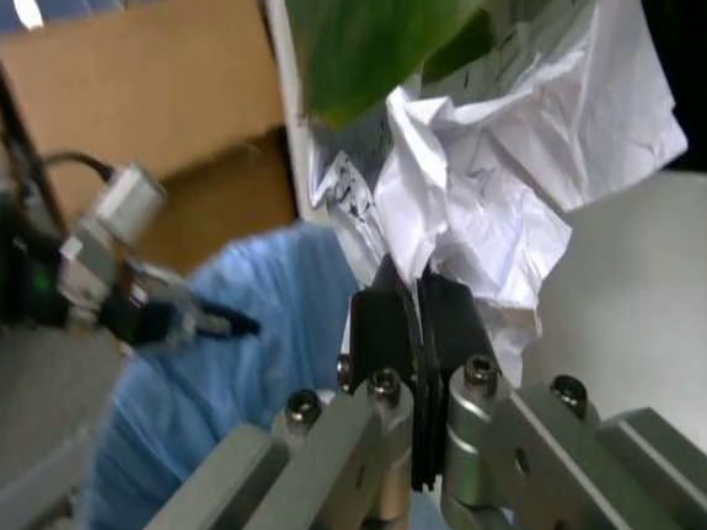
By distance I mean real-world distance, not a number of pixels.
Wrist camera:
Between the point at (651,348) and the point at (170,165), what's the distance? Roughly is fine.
roughly 568 millimeters
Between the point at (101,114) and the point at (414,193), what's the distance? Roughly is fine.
roughly 550 millimeters
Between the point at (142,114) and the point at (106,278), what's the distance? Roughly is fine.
roughly 303 millimeters
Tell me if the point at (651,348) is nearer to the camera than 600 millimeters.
yes
